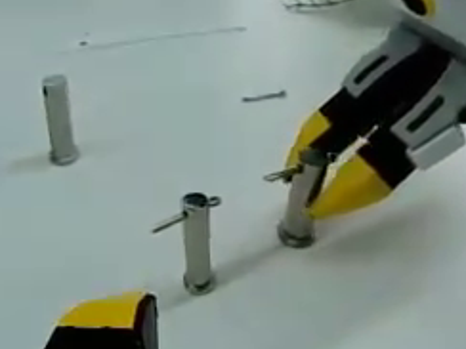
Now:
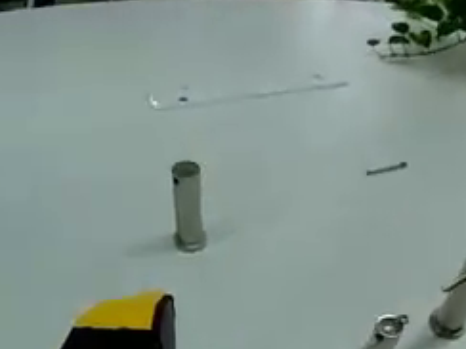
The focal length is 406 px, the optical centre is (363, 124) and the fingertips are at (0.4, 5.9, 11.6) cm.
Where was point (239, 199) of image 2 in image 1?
[117, 122]
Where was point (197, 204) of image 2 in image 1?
[68, 118]
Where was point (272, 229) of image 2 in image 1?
[141, 147]
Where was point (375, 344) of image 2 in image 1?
[184, 221]
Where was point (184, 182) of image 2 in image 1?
[52, 93]
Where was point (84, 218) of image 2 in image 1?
out of view
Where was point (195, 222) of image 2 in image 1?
[67, 136]
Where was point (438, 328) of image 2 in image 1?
[287, 238]
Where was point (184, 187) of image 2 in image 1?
[53, 100]
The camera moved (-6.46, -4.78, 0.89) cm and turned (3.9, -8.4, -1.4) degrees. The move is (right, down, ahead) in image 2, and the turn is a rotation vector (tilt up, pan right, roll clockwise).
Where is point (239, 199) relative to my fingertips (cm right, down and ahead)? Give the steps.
In image 1: (117, 122)
Lens distortion: too large to triangulate
Estimated depth ~ 32.8 cm
Right of the camera ~ -10.5 cm
Down from the camera ~ 6.3 cm
From the fingertips = (right, down, depth) - fingertips = (-10.5, 6.3, 32.8) - (0.4, 5.9, 11.6) = (-10.9, 0.4, 21.2) cm
Is that point where the fingertips would close? no
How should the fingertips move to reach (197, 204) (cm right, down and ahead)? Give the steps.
In image 1: (68, 118)
Lens distortion: too large to triangulate
Estimated depth ~ 25.6 cm
Right of the camera ~ -11.3 cm
Down from the camera ~ 5.5 cm
From the fingertips = (right, down, depth) - fingertips = (-11.3, 5.5, 25.6) - (0.4, 5.9, 11.6) = (-11.7, -0.4, 14.0) cm
Is that point where the fingertips would close? no
